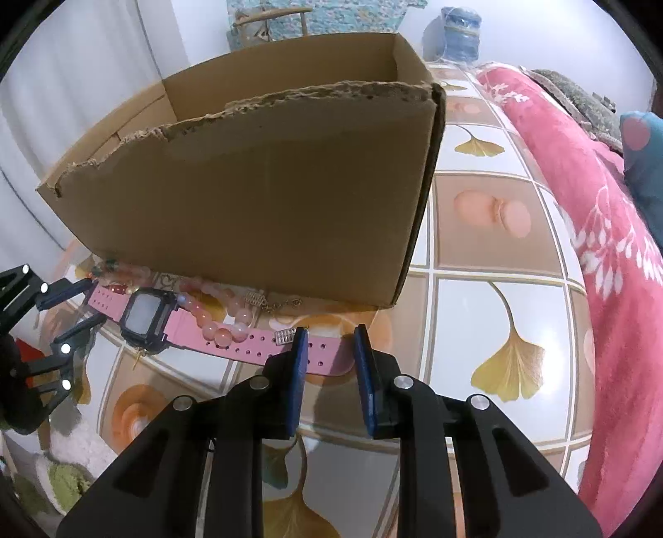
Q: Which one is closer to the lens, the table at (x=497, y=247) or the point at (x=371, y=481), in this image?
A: point at (x=371, y=481)
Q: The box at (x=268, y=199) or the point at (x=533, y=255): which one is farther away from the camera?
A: point at (x=533, y=255)
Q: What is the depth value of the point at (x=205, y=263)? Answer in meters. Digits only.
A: 0.124
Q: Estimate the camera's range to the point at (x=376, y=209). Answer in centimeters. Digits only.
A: 7.5
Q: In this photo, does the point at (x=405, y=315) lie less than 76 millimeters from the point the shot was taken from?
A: no
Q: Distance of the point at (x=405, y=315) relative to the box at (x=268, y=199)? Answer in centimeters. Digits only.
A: 8.6
